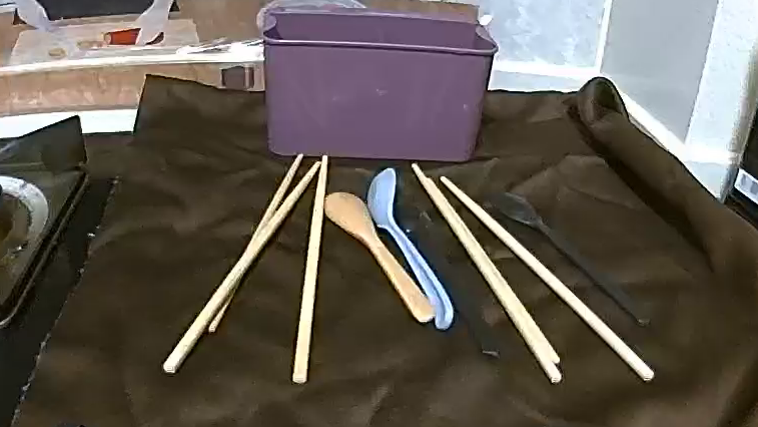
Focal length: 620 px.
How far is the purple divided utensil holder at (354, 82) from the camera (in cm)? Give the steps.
Real size ≈ 18.0 cm
Edge pixels: (264, 80), (486, 88)
Apparent size = √((486 - 264)² + (88 - 80)²) = 222 px
Distance from the camera = focal length × real size / apparent size = 620 × 18.0 / 222 = 50.3 cm
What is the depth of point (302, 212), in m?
0.44
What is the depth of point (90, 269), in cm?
37.2
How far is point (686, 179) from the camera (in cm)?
42.2
